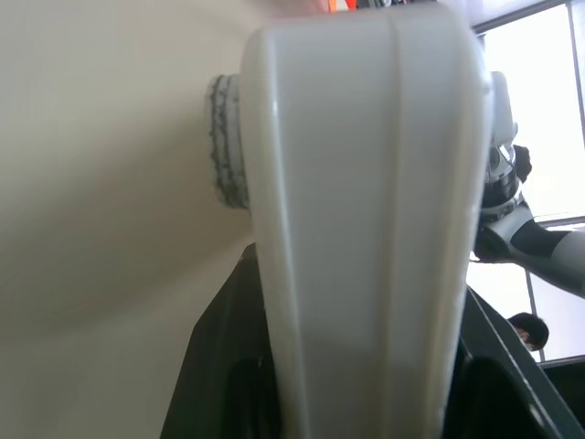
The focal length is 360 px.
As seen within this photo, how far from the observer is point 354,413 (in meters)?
0.061

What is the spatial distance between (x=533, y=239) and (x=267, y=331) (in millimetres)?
407

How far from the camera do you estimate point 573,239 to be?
1.161 ft

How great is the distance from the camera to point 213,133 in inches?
2.44

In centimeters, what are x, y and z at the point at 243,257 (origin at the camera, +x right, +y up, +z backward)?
(-1.0, -0.8, -7.8)

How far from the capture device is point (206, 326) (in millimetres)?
63

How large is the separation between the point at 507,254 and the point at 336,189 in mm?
410

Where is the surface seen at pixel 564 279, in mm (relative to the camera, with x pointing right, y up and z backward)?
(276, -59, -360)

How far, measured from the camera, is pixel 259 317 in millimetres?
63

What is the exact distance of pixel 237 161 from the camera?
0.062 metres

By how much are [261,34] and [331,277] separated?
0.041 meters

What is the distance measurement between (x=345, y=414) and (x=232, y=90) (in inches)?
2.32

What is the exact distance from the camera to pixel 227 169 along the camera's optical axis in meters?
0.062

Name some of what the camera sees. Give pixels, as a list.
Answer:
- box (366, 229)

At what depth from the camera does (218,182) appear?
0.064 metres
